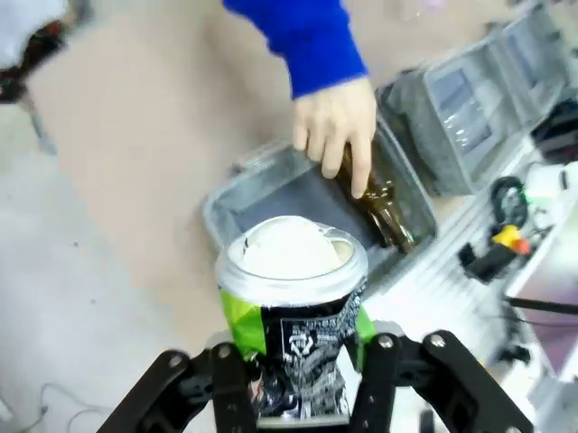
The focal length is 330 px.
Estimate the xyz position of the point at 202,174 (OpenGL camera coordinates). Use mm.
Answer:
(-119, 65, -440)

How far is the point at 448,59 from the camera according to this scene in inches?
17.85

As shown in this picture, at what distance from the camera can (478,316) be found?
761mm

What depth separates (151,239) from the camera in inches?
16.43

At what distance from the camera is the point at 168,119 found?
0.427 meters

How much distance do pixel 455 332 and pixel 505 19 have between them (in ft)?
2.968

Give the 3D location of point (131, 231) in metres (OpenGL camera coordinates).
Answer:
(-0.213, -0.014, -0.409)

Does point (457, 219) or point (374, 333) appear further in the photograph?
point (457, 219)

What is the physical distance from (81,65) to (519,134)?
2.694 feet

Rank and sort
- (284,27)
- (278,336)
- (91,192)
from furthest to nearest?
(91,192)
(284,27)
(278,336)

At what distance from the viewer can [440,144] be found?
45.9 cm

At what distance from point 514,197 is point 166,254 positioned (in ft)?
3.013

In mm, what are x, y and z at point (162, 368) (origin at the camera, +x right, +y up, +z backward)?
(-42, -48, -95)

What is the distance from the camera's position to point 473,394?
0.073 m

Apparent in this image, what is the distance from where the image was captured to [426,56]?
1.859 feet

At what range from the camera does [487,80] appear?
569 mm

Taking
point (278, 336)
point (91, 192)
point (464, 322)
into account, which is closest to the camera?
point (278, 336)

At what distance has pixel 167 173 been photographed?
16.77 inches

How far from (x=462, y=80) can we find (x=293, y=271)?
2.230ft

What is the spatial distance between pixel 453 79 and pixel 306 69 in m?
0.440

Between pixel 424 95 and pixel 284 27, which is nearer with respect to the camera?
pixel 284 27

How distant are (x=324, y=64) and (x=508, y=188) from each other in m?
0.772

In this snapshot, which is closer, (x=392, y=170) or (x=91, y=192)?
(x=91, y=192)
